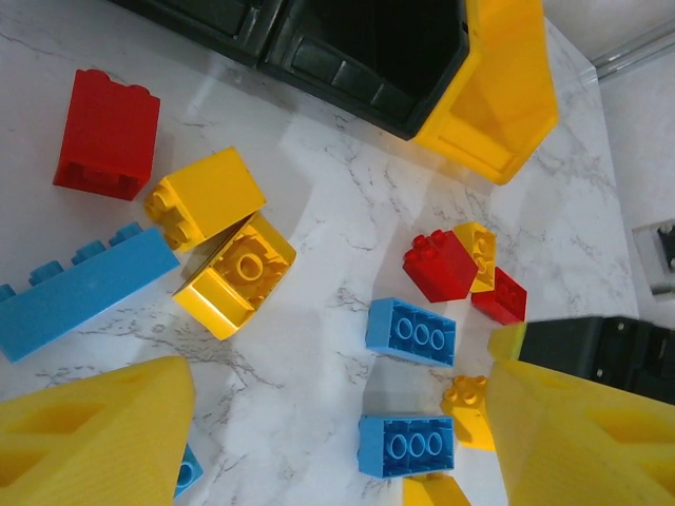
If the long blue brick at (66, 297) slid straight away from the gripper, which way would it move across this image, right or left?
left

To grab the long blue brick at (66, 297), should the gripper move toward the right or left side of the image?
left

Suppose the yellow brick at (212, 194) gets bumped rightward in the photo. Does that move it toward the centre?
yes

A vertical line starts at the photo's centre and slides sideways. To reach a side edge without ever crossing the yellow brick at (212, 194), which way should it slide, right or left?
right

